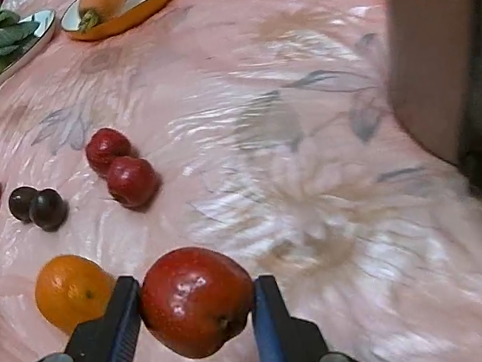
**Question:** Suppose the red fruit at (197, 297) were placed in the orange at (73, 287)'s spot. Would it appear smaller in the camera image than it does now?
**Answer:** Yes

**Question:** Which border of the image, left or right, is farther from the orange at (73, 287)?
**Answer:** Right

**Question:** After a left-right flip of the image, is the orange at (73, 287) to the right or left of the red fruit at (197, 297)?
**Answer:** Right

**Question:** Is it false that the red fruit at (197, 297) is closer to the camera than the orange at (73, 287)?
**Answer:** No

